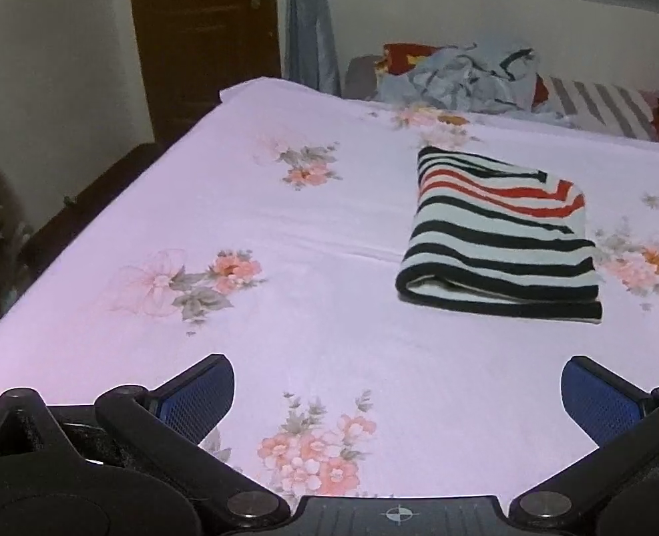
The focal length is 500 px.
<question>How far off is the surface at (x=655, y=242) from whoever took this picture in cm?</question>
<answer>55.7</answer>
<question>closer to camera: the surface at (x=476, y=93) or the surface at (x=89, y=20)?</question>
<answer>surface at (x=476, y=93)</answer>
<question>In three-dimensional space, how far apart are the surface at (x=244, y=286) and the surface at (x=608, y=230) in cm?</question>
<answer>46.5</answer>
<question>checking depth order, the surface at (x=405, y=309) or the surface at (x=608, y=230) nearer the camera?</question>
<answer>surface at (x=405, y=309)</answer>
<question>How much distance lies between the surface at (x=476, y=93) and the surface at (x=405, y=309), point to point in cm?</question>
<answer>128.1</answer>
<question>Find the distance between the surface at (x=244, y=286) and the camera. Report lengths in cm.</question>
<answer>53.8</answer>
